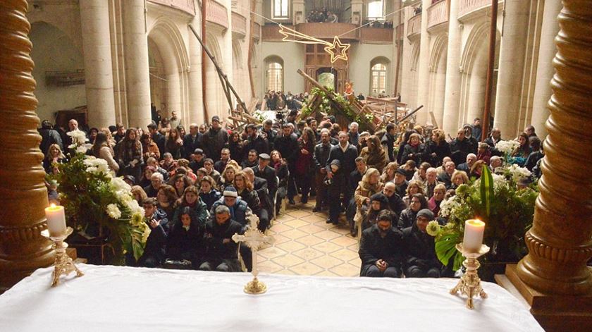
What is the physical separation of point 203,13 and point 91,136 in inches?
291

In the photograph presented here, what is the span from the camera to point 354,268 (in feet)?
22.7

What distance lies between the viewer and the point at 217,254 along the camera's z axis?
5.58m

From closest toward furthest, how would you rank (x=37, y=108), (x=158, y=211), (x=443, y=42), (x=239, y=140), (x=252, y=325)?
(x=252, y=325) < (x=158, y=211) < (x=239, y=140) < (x=37, y=108) < (x=443, y=42)

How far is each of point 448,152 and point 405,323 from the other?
6.98 metres

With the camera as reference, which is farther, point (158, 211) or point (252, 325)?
point (158, 211)

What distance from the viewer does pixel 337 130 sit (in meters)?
10.9

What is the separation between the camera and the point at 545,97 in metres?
9.39

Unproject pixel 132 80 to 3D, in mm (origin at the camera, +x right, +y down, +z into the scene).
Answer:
(-3633, -1915, 11664)

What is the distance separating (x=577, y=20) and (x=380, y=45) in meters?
30.0

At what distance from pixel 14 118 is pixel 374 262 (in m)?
3.68

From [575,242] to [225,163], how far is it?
651 centimetres

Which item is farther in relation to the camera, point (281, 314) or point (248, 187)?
point (248, 187)

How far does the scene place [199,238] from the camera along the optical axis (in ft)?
18.9

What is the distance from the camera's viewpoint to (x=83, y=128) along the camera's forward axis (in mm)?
11352

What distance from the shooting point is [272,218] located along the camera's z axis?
28.8 ft

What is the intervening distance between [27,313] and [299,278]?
1.48 meters

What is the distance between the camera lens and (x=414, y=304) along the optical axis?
281 centimetres

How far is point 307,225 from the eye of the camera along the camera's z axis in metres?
8.71

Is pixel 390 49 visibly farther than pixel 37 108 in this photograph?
Yes

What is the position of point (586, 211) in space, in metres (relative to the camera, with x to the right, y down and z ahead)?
(1.64, 0.26, 2.95)

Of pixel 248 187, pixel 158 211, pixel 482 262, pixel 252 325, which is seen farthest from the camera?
pixel 248 187

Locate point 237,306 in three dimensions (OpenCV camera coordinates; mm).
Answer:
(-309, 748, 2781)
